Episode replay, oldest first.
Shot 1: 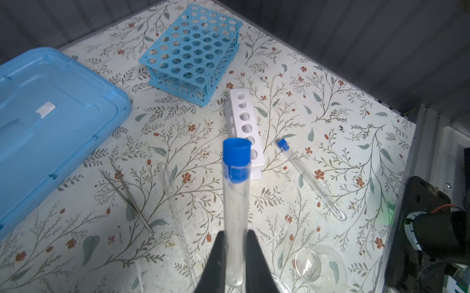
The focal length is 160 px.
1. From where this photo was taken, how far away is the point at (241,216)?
roughly 8.4 centimetres
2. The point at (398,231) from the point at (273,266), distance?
roughly 22.0 centimetres
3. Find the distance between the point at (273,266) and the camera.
roughly 23.6 centimetres
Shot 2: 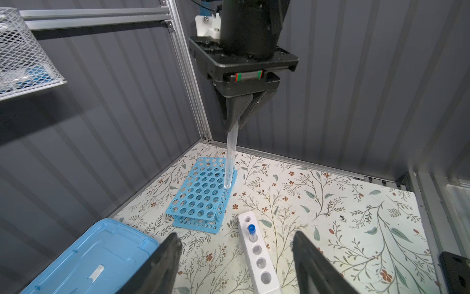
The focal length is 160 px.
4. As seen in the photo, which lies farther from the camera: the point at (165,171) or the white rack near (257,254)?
the point at (165,171)
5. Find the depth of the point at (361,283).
roughly 28.4 centimetres
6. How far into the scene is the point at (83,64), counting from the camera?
roughly 41.2 centimetres
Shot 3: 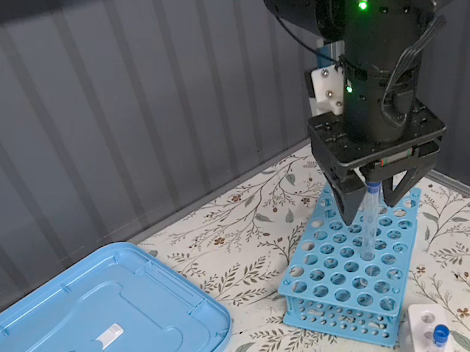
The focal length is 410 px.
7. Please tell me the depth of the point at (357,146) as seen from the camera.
roughly 32.3 centimetres
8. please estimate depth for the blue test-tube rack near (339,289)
roughly 40.7 centimetres
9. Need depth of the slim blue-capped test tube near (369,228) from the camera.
roughly 40.7 centimetres
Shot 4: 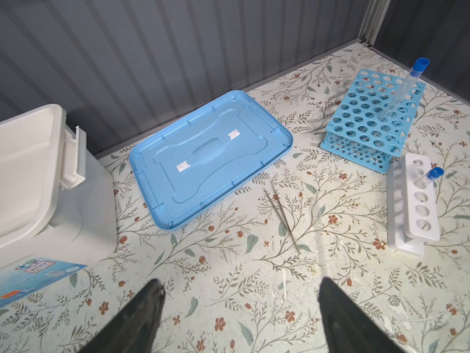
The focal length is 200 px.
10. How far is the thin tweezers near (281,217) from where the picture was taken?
roughly 36.4 centimetres
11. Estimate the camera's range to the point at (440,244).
roughly 30.2 centimetres
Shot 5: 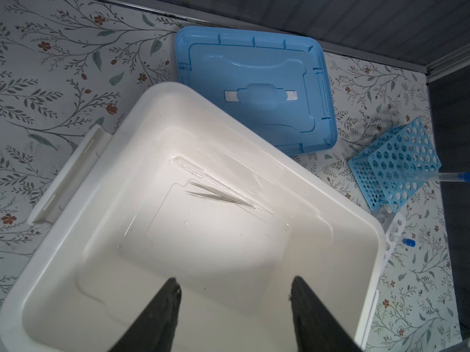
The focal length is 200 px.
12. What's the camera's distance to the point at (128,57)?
roughly 34.4 centimetres
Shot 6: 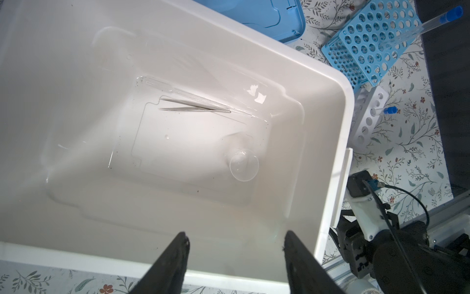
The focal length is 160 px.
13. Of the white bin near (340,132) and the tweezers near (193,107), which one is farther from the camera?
the tweezers
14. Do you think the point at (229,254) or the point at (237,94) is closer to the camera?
the point at (229,254)
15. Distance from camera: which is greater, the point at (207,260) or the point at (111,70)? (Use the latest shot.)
the point at (111,70)
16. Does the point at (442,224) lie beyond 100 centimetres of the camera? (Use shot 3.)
nope
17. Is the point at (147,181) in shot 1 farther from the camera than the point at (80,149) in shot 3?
nope
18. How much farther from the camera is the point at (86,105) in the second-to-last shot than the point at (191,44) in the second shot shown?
15.5 centimetres
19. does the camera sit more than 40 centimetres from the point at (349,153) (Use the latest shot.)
nope
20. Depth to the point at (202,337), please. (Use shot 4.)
roughly 29.1 centimetres
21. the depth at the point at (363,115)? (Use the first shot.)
roughly 37.2 centimetres
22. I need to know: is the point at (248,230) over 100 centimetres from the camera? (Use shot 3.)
nope
